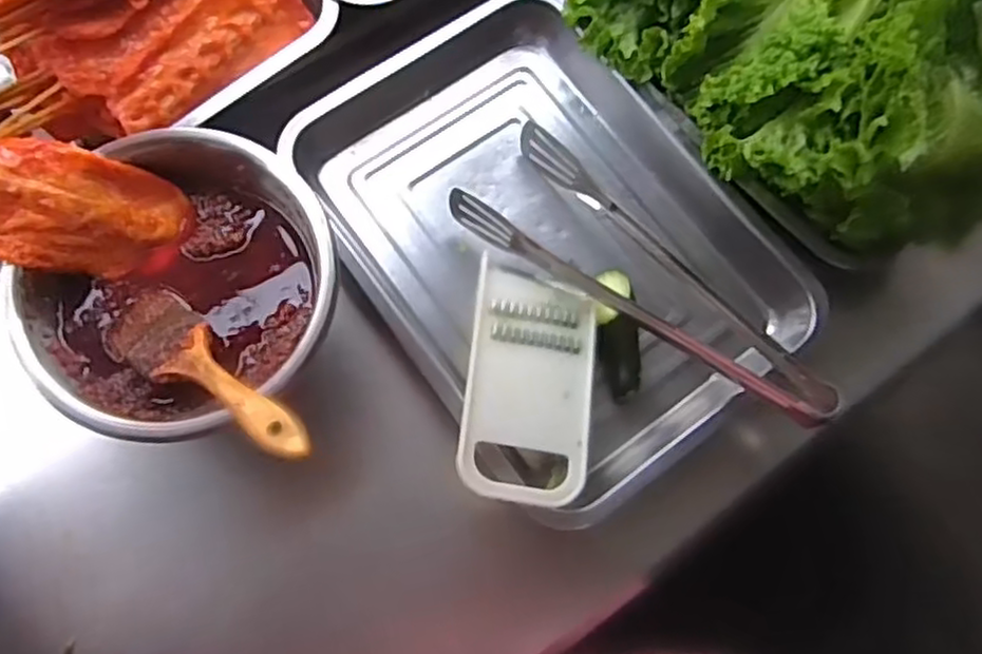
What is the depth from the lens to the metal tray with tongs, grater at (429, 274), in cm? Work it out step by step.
Opposite edges: (389, 58), (703, 439)
Actual size across the line of sight ≈ 36.3 cm
Size in pixels = √((703 − 389)² + (439 − 58)²) = 494 px
Focal length ≈ 760 px
Depth = focal length × actual size / size in pixels = 760 × 36.3 / 494 = 55.8 cm
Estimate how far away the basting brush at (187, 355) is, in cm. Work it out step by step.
Opposite edges: (112, 325), (310, 446)
Actual size across the line of sight ≈ 13.7 cm
Size in pixels = √((310 − 112)² + (446 − 325)²) = 232 px
Depth = focal length × actual size / size in pixels = 760 × 13.7 / 232 = 44.9 cm
